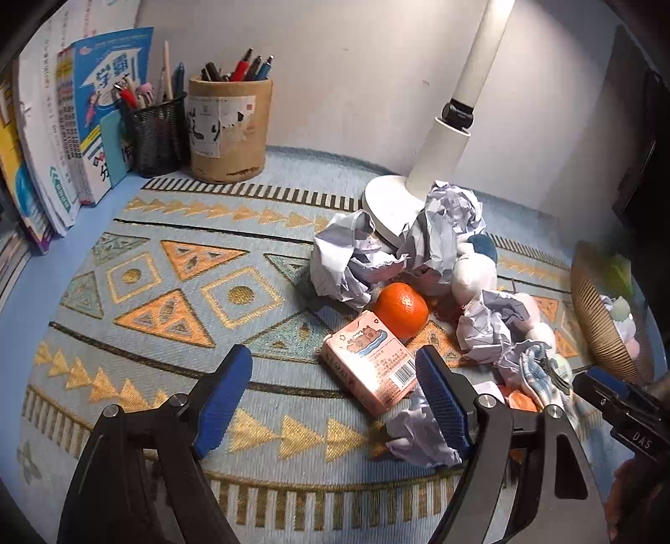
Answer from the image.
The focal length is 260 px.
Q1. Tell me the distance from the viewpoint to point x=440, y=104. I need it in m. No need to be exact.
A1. 0.27 m.

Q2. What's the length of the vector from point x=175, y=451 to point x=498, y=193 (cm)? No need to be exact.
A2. I'd say 48 cm.

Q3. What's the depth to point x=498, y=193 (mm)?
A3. I'd say 359 mm.

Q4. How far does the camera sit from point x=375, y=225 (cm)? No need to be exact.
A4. About 25 cm from the camera.

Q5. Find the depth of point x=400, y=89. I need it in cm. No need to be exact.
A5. That's 26 cm.

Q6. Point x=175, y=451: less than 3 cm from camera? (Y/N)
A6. N

